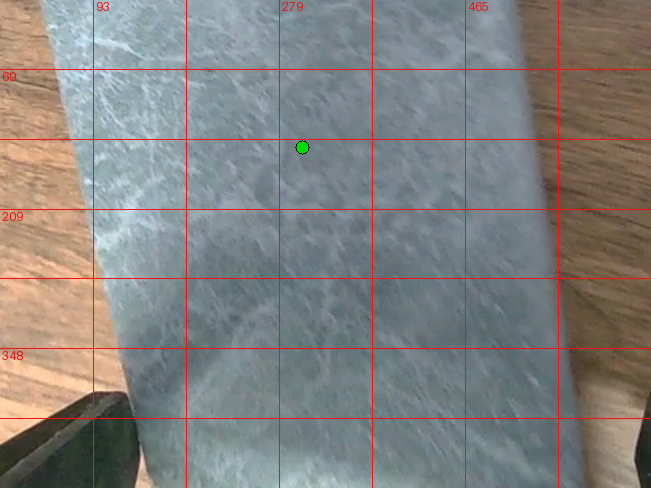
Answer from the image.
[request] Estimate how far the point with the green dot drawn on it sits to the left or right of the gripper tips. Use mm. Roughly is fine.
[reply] left 11 millimetres
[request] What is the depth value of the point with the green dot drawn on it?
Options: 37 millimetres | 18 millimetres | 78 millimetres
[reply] 78 millimetres
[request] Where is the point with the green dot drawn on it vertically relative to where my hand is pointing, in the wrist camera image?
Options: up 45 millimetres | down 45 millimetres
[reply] up 45 millimetres
